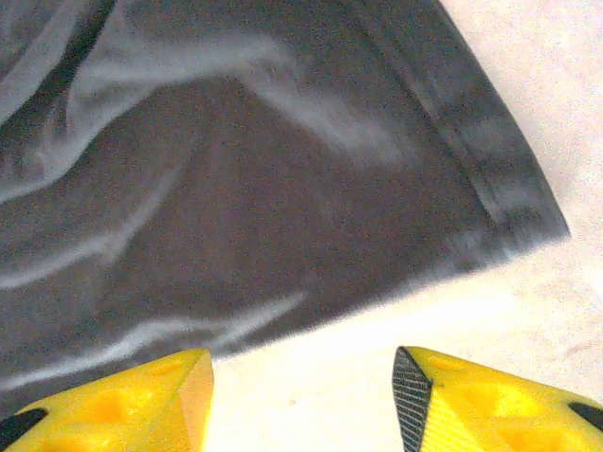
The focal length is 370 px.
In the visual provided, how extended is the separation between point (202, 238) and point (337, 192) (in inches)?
2.86

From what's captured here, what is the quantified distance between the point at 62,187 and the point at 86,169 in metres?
0.022

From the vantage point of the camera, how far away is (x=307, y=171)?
15.8cm

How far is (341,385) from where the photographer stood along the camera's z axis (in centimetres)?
19.2

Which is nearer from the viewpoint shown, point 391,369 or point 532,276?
point 532,276

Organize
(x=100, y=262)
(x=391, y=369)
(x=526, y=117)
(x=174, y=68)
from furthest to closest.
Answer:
(x=100, y=262) > (x=391, y=369) > (x=174, y=68) > (x=526, y=117)

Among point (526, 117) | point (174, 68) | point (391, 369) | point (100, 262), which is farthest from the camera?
point (100, 262)

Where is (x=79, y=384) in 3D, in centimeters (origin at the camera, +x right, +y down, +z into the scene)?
(-15.6, 11.1, 25.7)

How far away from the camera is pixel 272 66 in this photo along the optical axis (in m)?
0.147

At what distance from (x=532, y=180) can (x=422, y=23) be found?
6.8 centimetres

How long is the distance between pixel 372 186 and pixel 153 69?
108 millimetres

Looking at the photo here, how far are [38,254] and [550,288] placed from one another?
270 mm

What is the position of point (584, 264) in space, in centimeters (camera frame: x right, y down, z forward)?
(10.7, 1.5, 14.0)

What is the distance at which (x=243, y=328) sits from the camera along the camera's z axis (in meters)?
0.197

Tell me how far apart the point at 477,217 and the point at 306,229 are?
7.0 cm

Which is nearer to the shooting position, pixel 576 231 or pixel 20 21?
pixel 576 231

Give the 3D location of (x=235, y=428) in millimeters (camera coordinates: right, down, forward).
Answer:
(-41, 125, 228)

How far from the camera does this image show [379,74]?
137mm

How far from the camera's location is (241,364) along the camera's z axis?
20.7cm

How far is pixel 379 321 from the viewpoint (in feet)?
0.568

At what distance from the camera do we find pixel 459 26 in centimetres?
12.5

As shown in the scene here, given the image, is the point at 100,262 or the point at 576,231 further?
the point at 100,262

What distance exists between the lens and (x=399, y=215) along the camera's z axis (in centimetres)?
15.3
